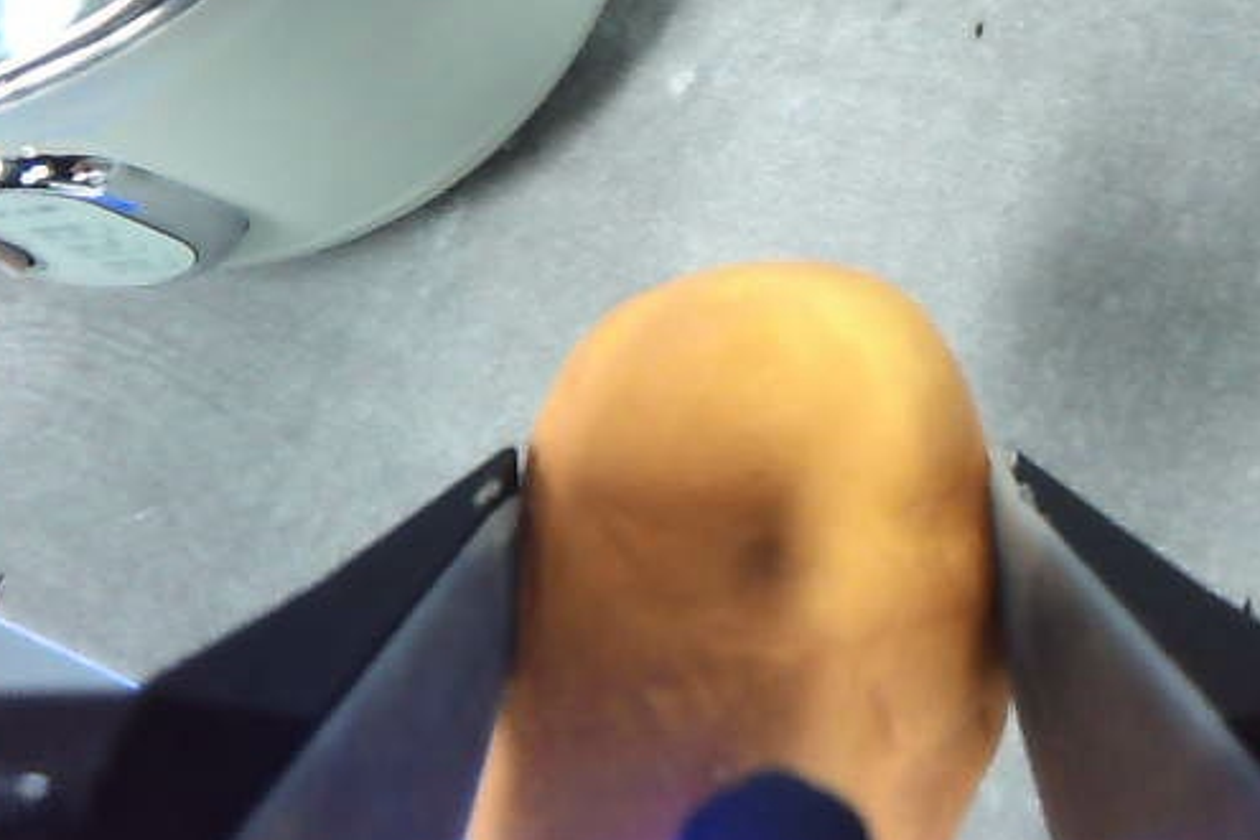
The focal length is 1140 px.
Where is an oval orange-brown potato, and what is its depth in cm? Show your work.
Position in the image: (757, 548)
Edges: (520, 567), (994, 567)
Size in the image = 994 - 520 = 474 px
Physical size: about 4.9 cm
Distance = focal length * physical size / size in the image = 1140 * 4.9 / 474 = 11.8 cm
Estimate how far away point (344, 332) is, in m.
0.341
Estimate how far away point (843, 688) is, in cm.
10.6
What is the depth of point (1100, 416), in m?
0.297
